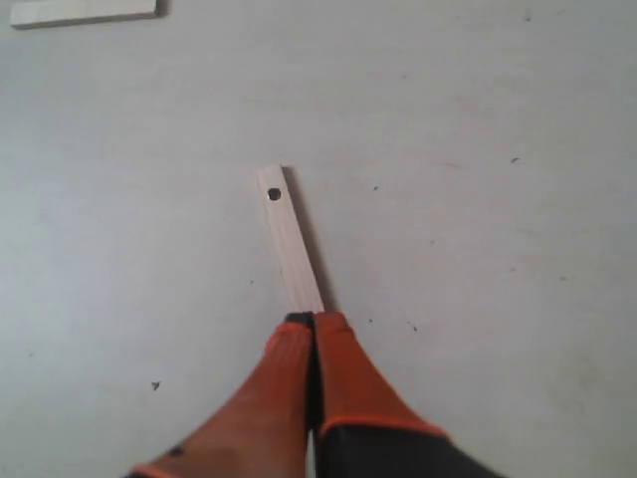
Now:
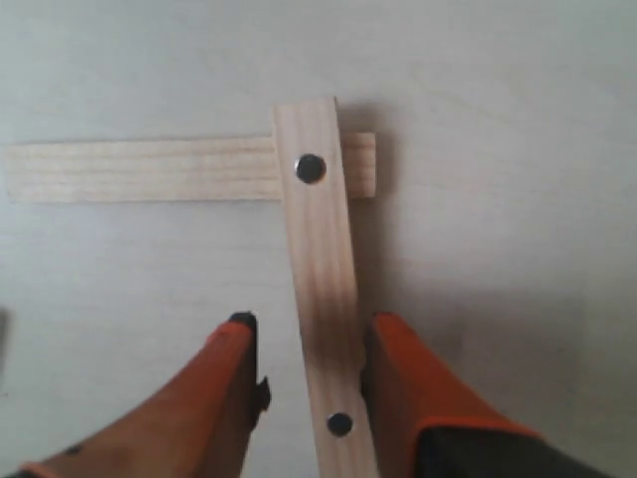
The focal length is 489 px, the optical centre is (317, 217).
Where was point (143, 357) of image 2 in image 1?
[63, 93]
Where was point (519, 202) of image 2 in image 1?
[220, 14]
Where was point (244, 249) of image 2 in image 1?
[112, 43]
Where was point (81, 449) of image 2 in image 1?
on the gripper
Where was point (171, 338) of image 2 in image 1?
[76, 83]
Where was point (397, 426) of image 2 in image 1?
on the gripper
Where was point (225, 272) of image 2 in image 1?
[103, 53]
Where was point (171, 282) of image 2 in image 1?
[80, 60]
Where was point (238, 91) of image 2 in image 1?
out of view
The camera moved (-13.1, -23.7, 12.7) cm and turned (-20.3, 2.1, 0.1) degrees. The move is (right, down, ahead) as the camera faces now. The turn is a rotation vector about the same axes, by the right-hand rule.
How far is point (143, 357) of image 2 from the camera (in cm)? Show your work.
Same point in image 1: (63, 93)
Lens distortion: small
With the camera's turn undone = (63, 93) rotated by (20.3, -2.1, -0.1) degrees = (-9, -125)
Disparity in y = -125 - 357 = -482 px
Pixels from centre = -125 - 217 = -342 px
Depth = (focal length · move down - pixels from centre · move ahead) / disparity = (489 · (-23.7) - (-342) · 12.7) / (-482) = (-11589.3 - (-4343.4)) / (-482) = -7245.9 / (-482) = 15.0 cm
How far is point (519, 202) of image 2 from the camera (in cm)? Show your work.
Same point in image 1: (220, 14)
Lens distortion: small
With the camera's turn undone = (220, 14) rotated by (20.3, -2.1, -0.1) degrees = (172, -240)
Disparity in y = -240 - 202 = -442 px
Pixels from centre = -240 - 217 = -457 px
Depth = (focal length · move down - pixels from centre · move ahead) / disparity = (489 · (-23.7) - (-457) · 12.7) / (-442) = (-11589.3 - (-5803.9)) / (-442) = -5785.4 / (-442) = 13.1 cm
